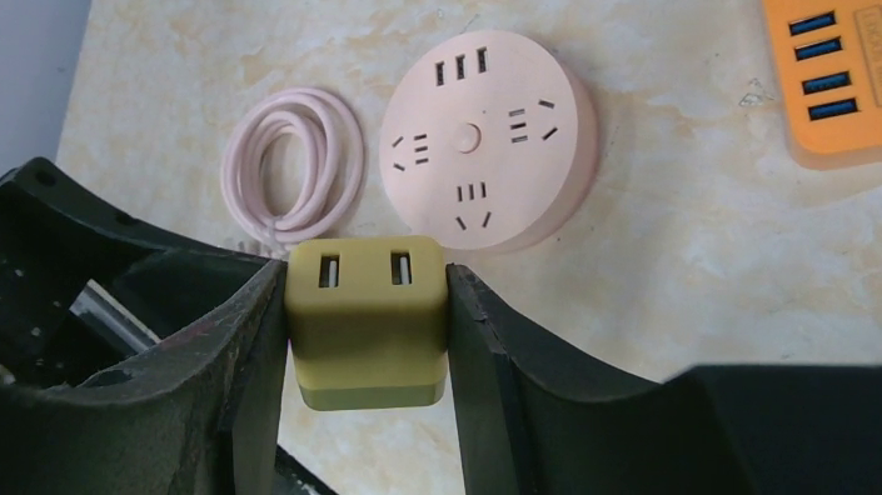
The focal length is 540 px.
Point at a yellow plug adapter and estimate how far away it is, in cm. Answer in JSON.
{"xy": [364, 283], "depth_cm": 13.1}
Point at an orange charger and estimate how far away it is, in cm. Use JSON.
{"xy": [840, 13], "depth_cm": 17.9}
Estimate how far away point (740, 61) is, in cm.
22.2
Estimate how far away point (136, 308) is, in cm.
21.8
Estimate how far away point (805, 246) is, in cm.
20.2
